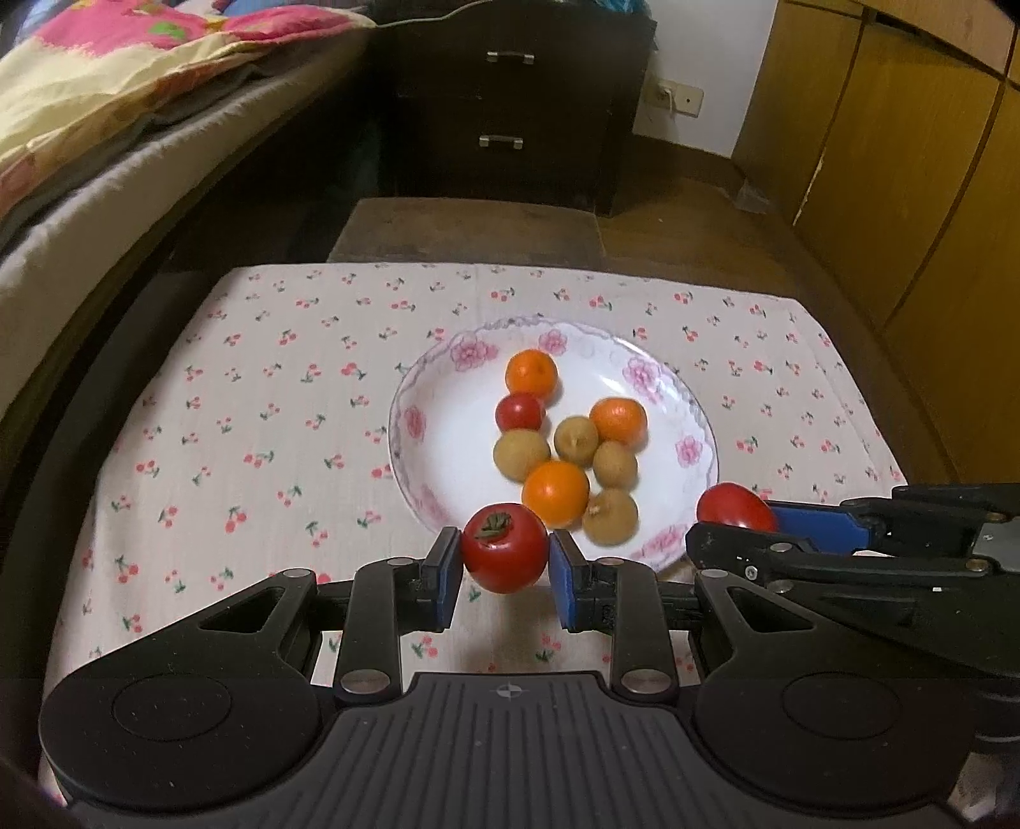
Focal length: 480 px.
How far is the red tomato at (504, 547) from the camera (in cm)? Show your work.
Real size ≈ 2.8 cm
Opposite edges: (499, 503), (510, 591)
Apparent size = √((510 - 499)² + (591 - 503)²) = 89 px
Distance from the camera = focal length · real size / apparent size = 480 · 2.8 / 89 = 15.1 cm
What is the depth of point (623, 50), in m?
0.71
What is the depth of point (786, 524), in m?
0.16
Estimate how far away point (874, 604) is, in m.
0.08
